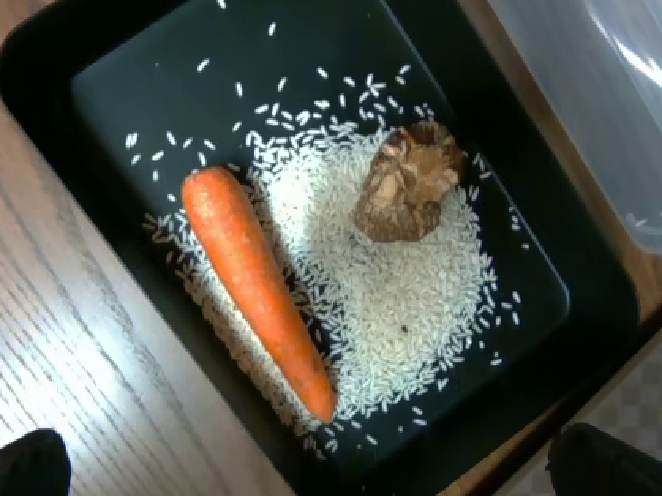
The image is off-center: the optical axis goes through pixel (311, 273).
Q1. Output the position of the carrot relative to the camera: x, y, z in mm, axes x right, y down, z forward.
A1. (-41, -29, 225)

